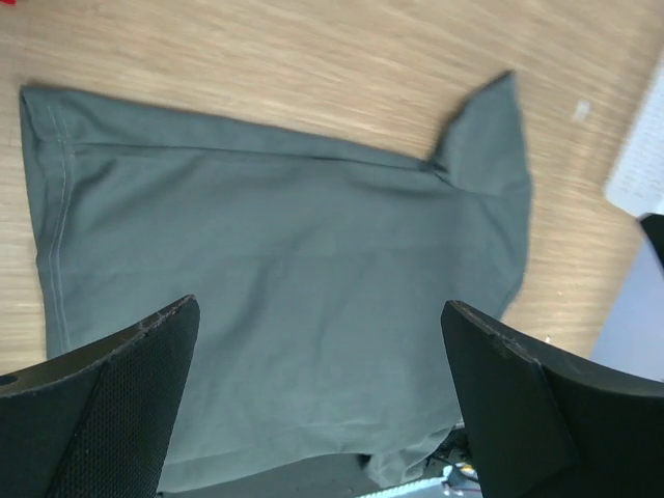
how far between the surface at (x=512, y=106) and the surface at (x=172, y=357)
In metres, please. 0.496
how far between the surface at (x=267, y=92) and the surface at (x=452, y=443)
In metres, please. 0.626
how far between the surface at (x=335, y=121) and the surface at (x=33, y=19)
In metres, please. 0.243
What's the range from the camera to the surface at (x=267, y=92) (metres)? 0.361
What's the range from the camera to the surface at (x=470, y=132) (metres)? 0.473
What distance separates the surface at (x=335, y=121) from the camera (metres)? 0.399
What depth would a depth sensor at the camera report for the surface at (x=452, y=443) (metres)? 0.686
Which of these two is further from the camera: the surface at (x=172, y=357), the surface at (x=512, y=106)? surface at (x=512, y=106)
